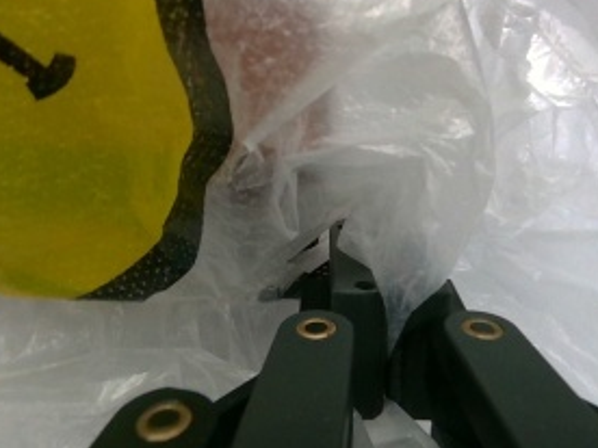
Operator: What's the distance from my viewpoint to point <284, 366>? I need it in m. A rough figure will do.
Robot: 0.07 m
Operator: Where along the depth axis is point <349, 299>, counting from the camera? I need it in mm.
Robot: 87 mm
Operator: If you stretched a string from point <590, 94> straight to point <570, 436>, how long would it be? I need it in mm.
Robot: 183 mm
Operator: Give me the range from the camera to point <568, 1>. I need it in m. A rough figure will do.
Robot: 0.20 m
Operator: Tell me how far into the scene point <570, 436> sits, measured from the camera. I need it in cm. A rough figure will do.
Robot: 5 cm
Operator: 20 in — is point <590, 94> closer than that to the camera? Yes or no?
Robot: yes
